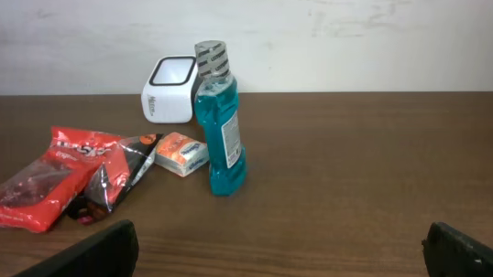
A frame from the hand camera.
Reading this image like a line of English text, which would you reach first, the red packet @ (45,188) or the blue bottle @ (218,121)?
the red packet

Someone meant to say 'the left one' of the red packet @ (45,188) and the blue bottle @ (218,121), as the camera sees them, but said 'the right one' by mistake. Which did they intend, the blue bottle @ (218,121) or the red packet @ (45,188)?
the red packet

